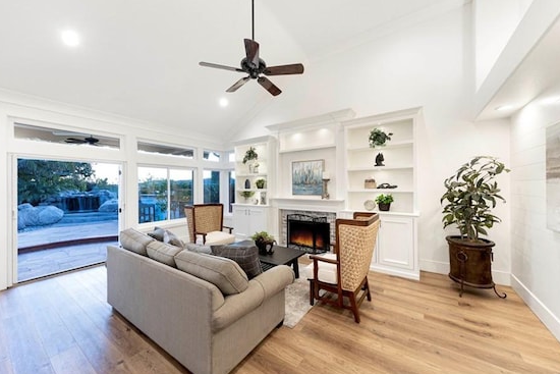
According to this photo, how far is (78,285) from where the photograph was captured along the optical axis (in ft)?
11.1

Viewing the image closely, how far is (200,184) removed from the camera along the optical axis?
633 centimetres

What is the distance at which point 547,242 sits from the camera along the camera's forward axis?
96.4 inches

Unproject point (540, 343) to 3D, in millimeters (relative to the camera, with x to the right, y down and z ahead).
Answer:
(2385, 1435, 2155)

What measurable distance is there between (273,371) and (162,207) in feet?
15.9

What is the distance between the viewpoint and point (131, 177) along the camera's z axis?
4.79 meters

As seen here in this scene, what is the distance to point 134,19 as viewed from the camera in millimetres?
3121

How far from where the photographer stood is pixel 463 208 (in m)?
3.03

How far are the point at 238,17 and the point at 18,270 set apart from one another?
5.67 m

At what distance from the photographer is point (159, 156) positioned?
5.36 meters

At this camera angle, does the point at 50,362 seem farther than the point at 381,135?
No

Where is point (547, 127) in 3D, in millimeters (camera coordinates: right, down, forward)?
(2758, -613, 2363)

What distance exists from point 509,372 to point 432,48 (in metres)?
4.25

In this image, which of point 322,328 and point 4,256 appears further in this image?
point 4,256

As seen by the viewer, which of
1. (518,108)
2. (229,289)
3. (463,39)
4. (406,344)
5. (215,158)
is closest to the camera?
(229,289)

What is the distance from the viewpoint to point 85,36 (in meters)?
3.06

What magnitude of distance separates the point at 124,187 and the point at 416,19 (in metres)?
6.23

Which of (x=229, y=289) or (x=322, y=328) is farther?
(x=322, y=328)

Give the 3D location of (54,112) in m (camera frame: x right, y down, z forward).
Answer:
(-3.76, -1.24, 3.77)

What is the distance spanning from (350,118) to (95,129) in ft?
15.8

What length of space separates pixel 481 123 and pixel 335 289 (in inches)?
131

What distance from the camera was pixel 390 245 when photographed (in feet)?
12.5

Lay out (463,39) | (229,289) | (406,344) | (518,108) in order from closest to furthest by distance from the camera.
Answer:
(229,289), (406,344), (518,108), (463,39)
